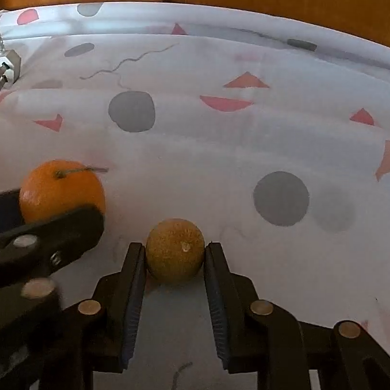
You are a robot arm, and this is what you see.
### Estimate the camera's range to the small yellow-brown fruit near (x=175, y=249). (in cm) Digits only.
10.7

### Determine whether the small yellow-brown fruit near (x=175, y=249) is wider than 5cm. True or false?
false

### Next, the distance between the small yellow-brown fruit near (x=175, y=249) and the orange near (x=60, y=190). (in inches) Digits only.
2.1

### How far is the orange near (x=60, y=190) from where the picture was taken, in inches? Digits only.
4.6

